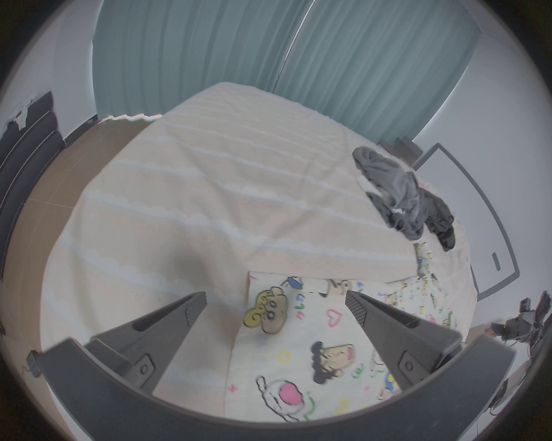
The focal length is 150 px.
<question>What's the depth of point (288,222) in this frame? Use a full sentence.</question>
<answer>Point (288,222) appears at a camera distance of 21.1 cm.</answer>
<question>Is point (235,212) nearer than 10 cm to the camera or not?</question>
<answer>No</answer>
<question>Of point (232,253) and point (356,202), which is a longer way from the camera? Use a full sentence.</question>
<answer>Of the two, point (232,253) and point (356,202), the farther is point (356,202).</answer>
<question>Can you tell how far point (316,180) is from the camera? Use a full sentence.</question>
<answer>Looking through the camera, point (316,180) is about 30.3 cm away.</answer>
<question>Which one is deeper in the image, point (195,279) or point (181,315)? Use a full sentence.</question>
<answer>Depth comparison of point (181,315) and point (195,279): the farther is point (195,279).</answer>
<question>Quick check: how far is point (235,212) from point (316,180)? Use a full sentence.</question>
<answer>The distance separating point (235,212) and point (316,180) is roughly 19.4 cm.</answer>
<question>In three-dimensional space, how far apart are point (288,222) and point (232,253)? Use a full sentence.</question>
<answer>The estimated distance from point (232,253) to point (288,222) is 9.1 cm.</answer>
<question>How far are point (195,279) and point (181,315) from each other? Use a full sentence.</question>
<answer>The distance of point (195,279) from point (181,315) is about 7.4 cm.</answer>
